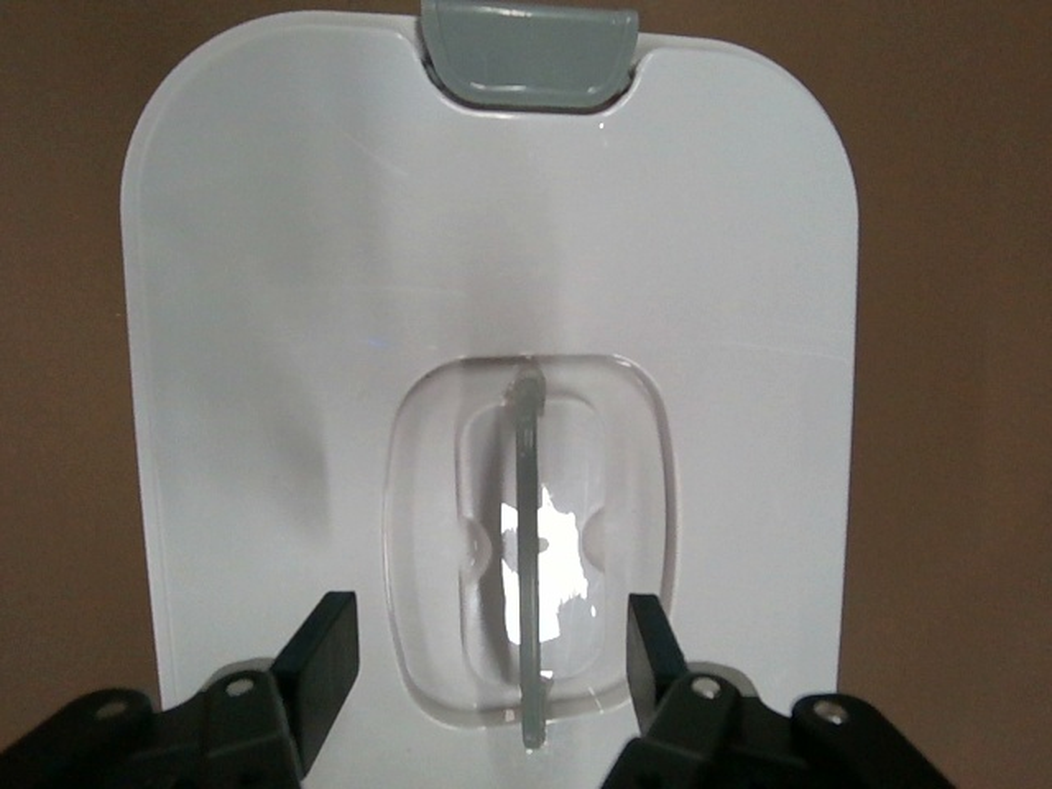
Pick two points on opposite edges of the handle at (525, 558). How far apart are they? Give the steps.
Actual size ≈ 11.5 cm
Endpoints: (525, 370), (527, 748)
Apparent size = √((527 - 525)² + (748 - 370)²) = 378 px
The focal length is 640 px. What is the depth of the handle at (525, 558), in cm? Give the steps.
Distance from the camera = focal length · actual size / apparent size = 640 · 11.5 / 378 = 19.5 cm
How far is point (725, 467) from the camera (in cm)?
22.0
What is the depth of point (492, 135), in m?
0.190
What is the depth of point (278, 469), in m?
0.193
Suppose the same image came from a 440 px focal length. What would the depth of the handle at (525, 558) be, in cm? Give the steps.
Distance from the camera = focal length · actual size / apparent size = 440 · 11.5 / 378 = 13.4 cm
